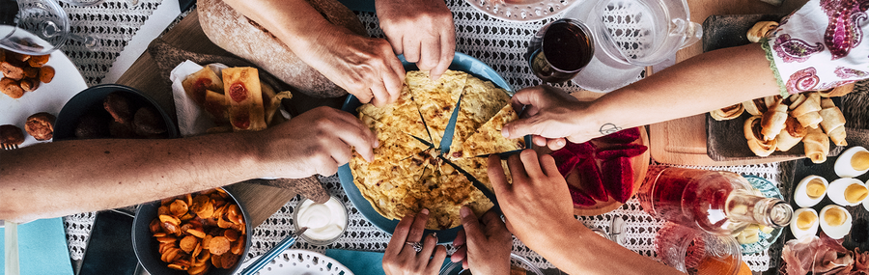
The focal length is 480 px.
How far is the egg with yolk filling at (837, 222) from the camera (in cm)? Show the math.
Edge pixels: (835, 204), (835, 239)
Actual size ≈ 6.1 cm
Size in pixels = 239 - 204 = 35 px
Distance = focal length * actual size / size in pixels = 480 * 6.1 / 35 = 83.7 cm
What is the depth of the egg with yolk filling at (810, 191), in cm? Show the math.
Edge pixels: (794, 191), (826, 191)
Actual size ≈ 5.6 cm
Size in pixels = 826 - 794 = 32 px
Distance = focal length * actual size / size in pixels = 480 * 5.6 / 32 = 84.0 cm
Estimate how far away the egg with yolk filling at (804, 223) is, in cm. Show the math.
Edge pixels: (803, 208), (803, 238)
Actual size ≈ 5.2 cm
Size in pixels = 238 - 208 = 30 px
Distance = focal length * actual size / size in pixels = 480 * 5.2 / 30 = 83.2 cm
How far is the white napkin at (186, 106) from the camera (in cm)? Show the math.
Edge pixels: (182, 62), (199, 134)
Actual size ≈ 10.9 cm
Size in pixels = sqrt((199 - 182)^2 + (134 - 62)^2) = 74 px
Distance = focal length * actual size / size in pixels = 480 * 10.9 / 74 = 70.7 cm
